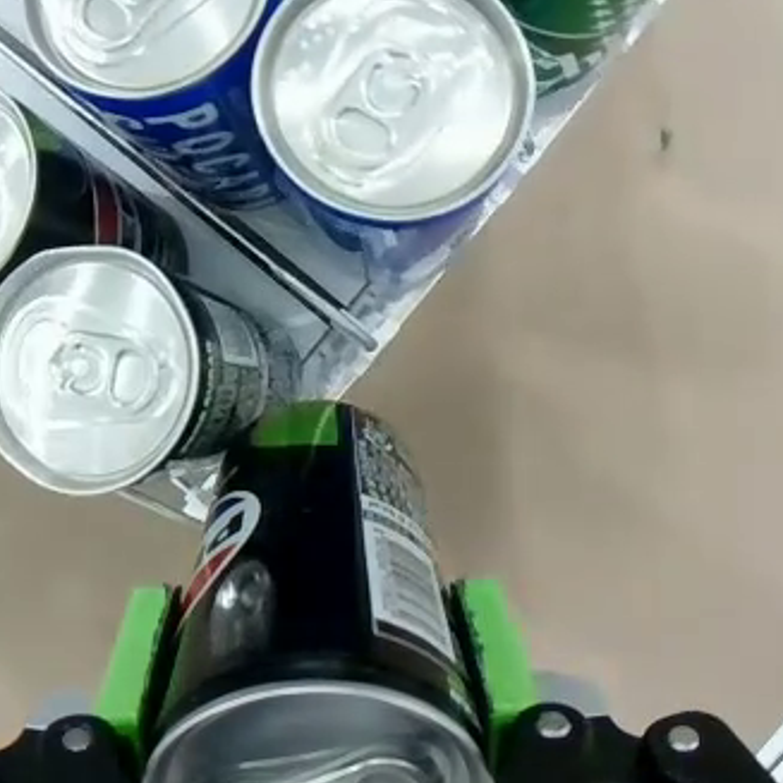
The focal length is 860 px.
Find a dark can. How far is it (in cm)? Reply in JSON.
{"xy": [319, 767], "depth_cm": 10.6}
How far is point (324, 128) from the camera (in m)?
0.15
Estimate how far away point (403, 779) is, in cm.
10.6
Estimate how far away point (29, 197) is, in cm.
17.8
